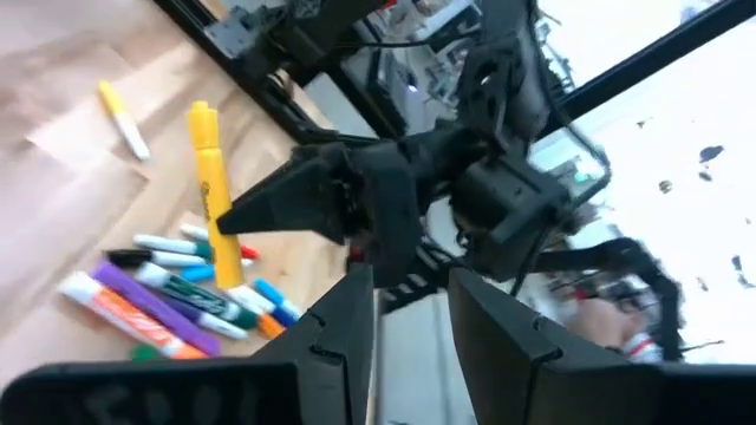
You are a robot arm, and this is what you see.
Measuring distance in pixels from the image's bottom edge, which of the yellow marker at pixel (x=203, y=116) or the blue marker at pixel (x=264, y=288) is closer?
The blue marker
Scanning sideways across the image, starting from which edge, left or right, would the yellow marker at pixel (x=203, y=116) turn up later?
Right
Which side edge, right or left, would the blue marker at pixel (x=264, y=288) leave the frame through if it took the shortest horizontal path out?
Left
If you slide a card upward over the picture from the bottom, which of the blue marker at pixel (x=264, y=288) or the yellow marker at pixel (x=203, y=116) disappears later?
The yellow marker
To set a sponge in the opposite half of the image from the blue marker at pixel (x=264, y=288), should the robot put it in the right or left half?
Right
